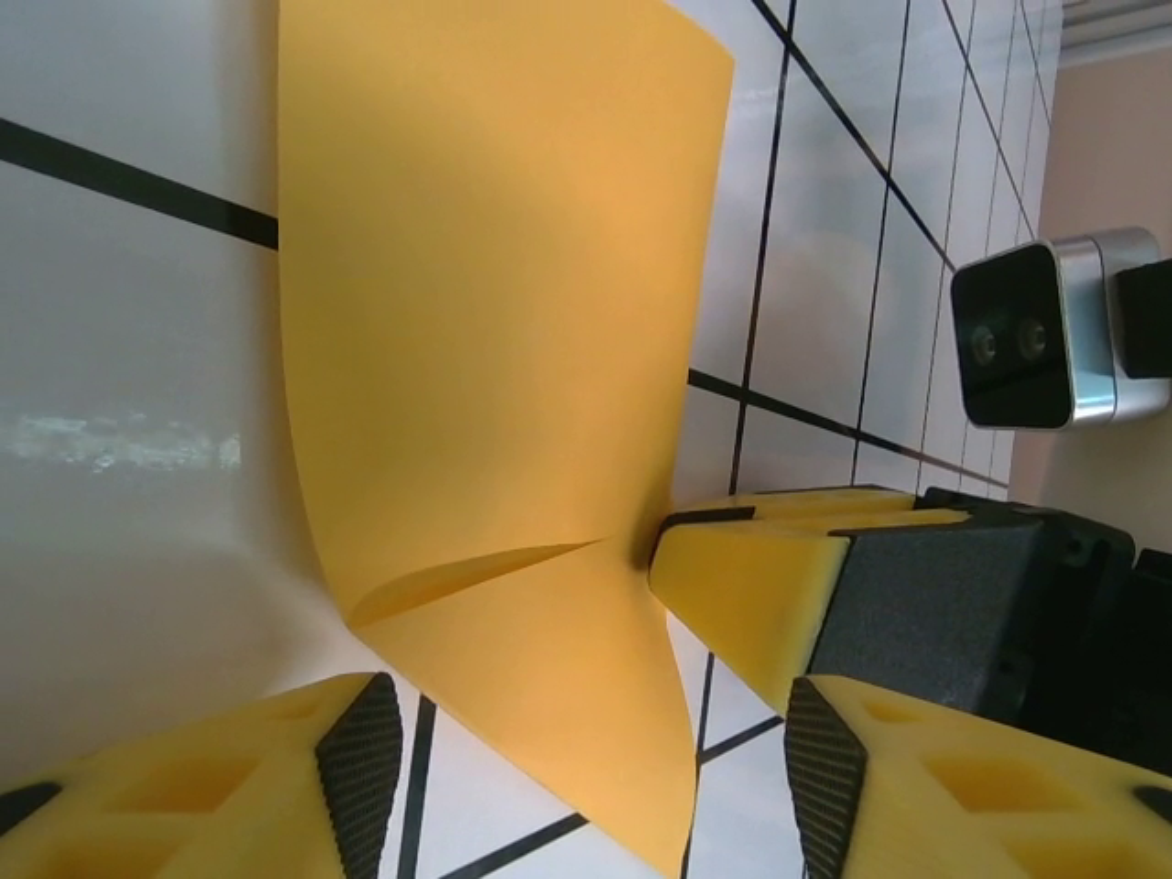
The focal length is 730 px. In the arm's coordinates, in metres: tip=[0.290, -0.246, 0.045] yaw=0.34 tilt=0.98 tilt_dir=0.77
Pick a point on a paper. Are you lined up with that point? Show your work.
Paper: at (499, 165)
Spot straight below the gripper: (419, 646)
Error right in the picture ≈ 0.015 m
Error up in the picture ≈ 0.076 m
Picture right, in the arm's axes = (cos(yaw), sin(yaw)) = (cos(0.34), sin(0.34)) = (0.943, 0.333)
Picture up, in the arm's axes = (-sin(yaw), cos(yaw)) = (-0.333, 0.943)
Move = error right · picture right + error up · picture up = 0.015 · (0.943, 0.333) + 0.076 · (-0.333, 0.943) = (-0.011, 0.077) m
Target = tip + move = (0.290, -0.246) + (-0.011, 0.077) = (0.279, -0.169) m
Distance to move = √((-0.011)² + 0.077²) = 0.078 m
Lined up (within 0.02 m)? 0.078 ≥ 0.02, so no
